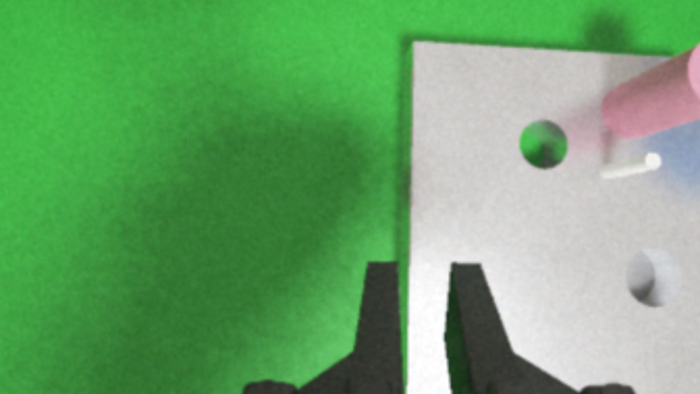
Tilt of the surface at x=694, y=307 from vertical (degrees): 90°
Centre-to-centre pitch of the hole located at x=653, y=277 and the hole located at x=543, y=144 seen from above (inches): 2.9 in
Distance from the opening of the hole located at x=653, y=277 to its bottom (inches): 0.7 in
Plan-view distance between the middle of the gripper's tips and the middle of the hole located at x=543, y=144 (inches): 3.6 in
